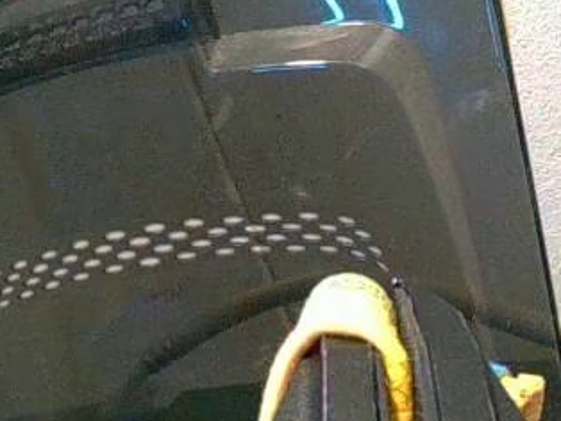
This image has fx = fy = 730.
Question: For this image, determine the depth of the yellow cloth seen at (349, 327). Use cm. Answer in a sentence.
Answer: The yellow cloth seen at (349, 327) is at a depth of 8.5 centimeters.

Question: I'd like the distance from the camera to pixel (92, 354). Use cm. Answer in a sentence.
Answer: Pixel (92, 354) lies at roughly 45.2 centimeters from the camera.

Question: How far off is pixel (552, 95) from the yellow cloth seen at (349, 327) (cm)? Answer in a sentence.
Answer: The yellow cloth seen at (349, 327) and pixel (552, 95) are 45.3 centimeters apart.

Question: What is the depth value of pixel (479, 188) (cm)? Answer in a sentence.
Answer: Pixel (479, 188) lies at roughly 34.3 centimeters from the camera.

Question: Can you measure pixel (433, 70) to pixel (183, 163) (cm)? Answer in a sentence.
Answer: Pixel (433, 70) and pixel (183, 163) are 14.6 centimeters apart.

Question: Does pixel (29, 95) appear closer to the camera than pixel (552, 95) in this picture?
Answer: Yes

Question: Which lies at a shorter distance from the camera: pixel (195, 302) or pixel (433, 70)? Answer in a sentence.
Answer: In the comparison between pixel (195, 302) and pixel (433, 70), the closer to the camera is pixel (433, 70).

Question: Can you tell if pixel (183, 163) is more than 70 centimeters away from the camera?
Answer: No

